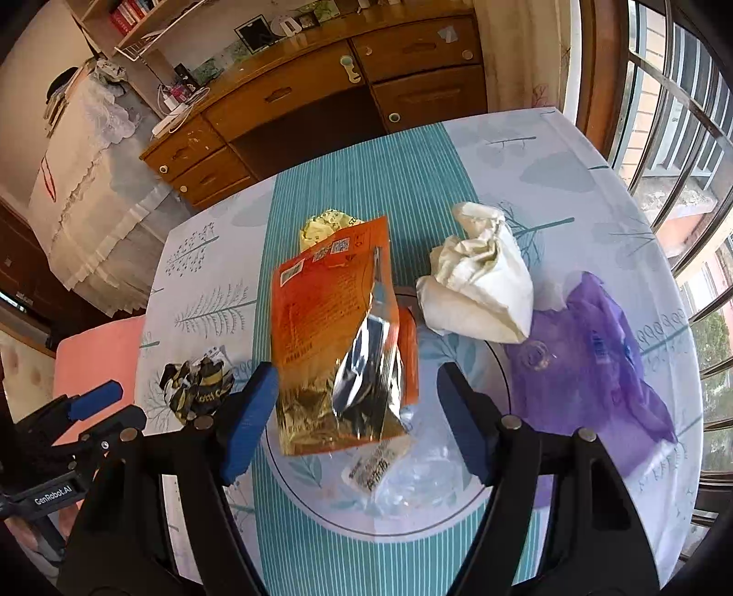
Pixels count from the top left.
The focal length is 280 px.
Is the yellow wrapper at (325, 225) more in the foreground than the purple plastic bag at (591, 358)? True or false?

false

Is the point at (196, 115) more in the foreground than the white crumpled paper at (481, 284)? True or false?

false

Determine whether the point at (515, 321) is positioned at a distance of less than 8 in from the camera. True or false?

true

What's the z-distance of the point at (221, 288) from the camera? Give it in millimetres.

310 mm

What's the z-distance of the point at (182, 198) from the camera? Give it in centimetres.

104.7 cm

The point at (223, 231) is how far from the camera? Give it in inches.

14.1 in

